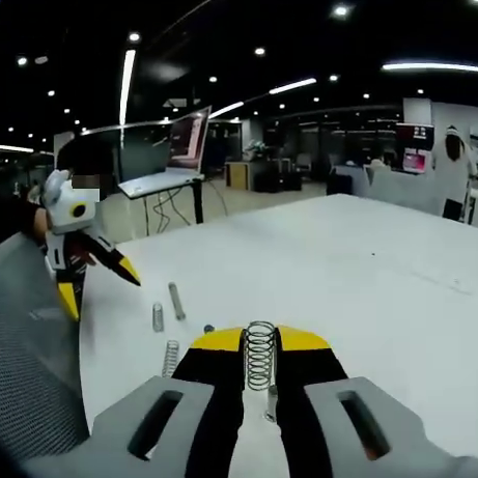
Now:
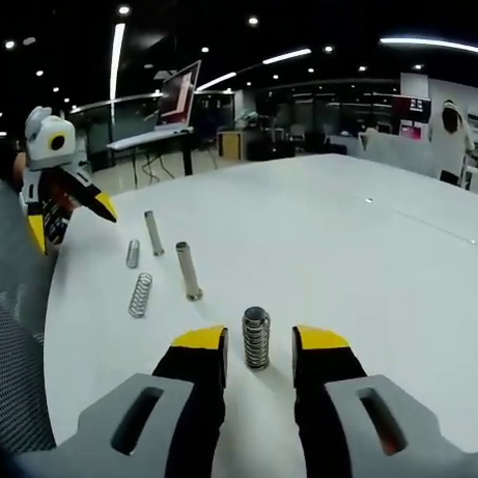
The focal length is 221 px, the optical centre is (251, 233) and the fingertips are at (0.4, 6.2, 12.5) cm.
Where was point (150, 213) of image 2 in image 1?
[174, 285]
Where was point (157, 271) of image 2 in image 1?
[181, 335]
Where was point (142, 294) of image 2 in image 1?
[171, 358]
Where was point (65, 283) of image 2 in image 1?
[93, 339]
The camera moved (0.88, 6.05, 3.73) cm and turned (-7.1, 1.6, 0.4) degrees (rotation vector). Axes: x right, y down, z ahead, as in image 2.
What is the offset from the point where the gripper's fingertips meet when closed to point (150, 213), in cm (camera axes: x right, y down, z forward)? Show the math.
Match in image 1: (174, 285)
Lens distortion: too large to triangulate
Depth: about 24.5 cm
Right of the camera: about -12.1 cm
Down from the camera: about -2.5 cm
Offset = (right, down, depth) - fingertips = (-12.1, -2.5, 24.5) - (0.4, 6.2, 12.5) = (-12.5, -8.7, 12.0) cm
Would closing now pinch that exact spot? no
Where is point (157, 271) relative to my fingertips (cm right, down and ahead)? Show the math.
Match in image 1: (181, 335)
Lens distortion: too large to triangulate
Depth: about 23.9 cm
Right of the camera: about -11.1 cm
Down from the camera: about 4.4 cm
Offset = (right, down, depth) - fingertips = (-11.1, 4.4, 23.9) - (0.4, 6.2, 12.5) = (-11.5, -1.8, 11.4) cm
Would closing now pinch that exact spot? no
